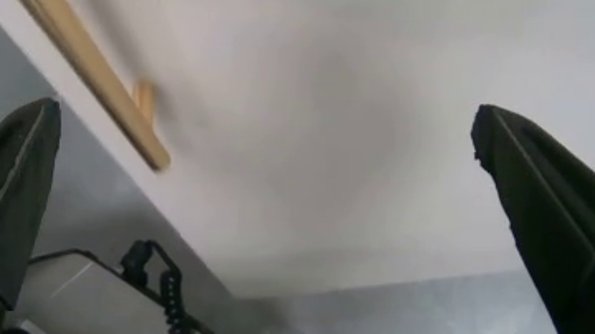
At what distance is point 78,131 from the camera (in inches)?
36.20

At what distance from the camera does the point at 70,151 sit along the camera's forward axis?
906 mm

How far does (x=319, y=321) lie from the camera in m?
0.76

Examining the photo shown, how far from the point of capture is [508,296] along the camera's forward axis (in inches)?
29.60

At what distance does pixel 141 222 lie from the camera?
0.84 meters

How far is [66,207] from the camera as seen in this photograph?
87.0cm

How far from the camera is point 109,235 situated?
0.84m

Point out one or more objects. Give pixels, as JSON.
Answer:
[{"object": "gold handle", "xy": [68, 33]}]
